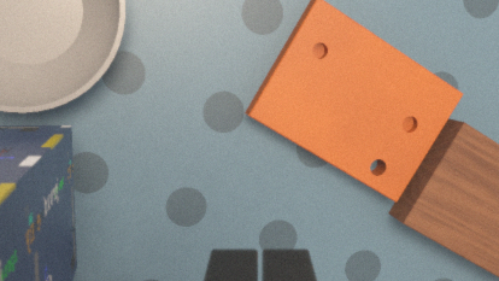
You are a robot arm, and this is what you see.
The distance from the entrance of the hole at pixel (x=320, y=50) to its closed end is 0.5 cm.
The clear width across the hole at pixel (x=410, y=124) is 0.8 cm.
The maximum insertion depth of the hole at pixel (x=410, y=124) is 0.5 cm.
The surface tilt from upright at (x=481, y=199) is 90°.
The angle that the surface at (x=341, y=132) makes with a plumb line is 90°.
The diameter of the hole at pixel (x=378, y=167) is 0.8 cm.
